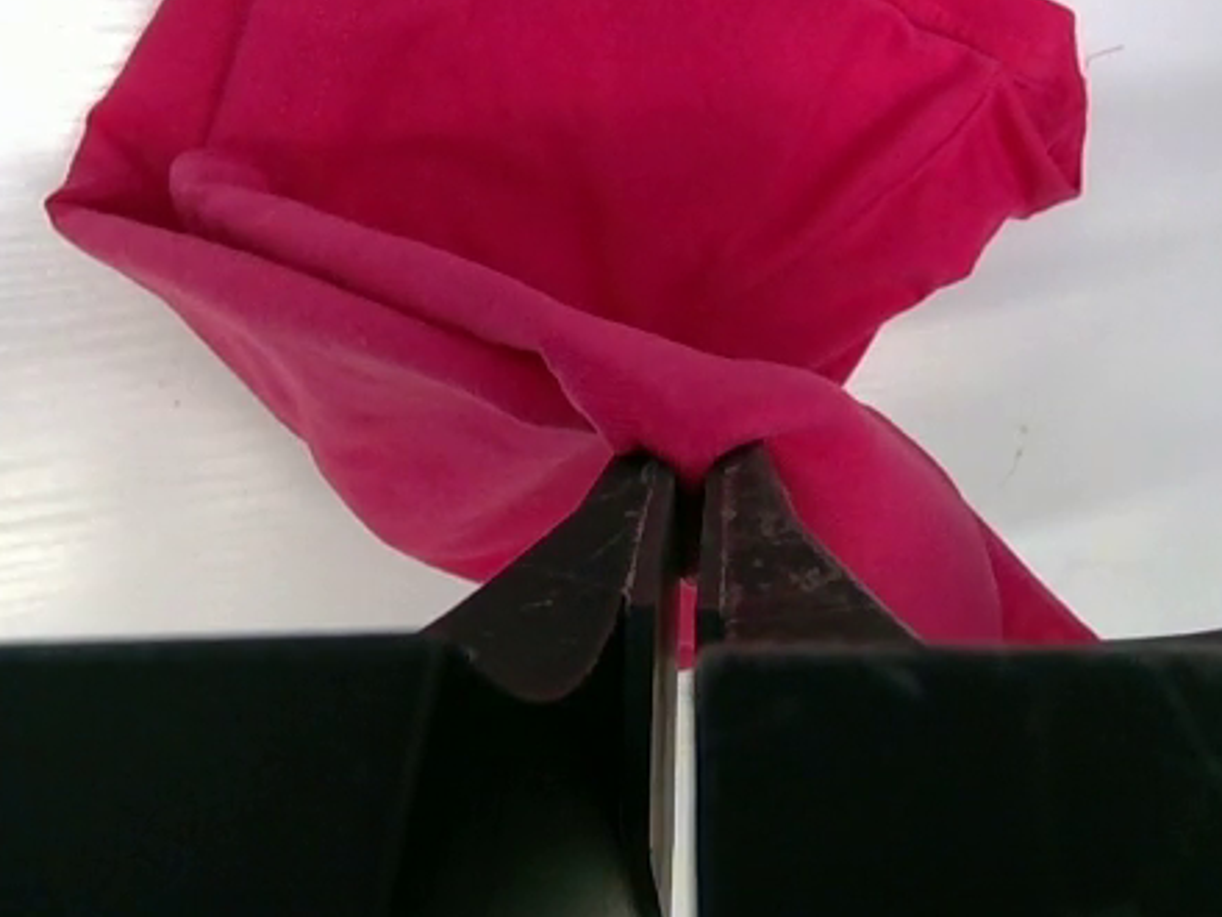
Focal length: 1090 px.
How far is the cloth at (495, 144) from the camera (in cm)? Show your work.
Real span ≈ 28.9 cm
Edge pixels: (79, 144), (1081, 144)
Span in pixels = 1081 - 79 = 1002 px
Depth = focal length · real span / span in pixels = 1090 · 28.9 / 1002 = 31.4 cm
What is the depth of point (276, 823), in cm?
3.2
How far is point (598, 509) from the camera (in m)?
0.109
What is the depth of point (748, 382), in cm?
14.0
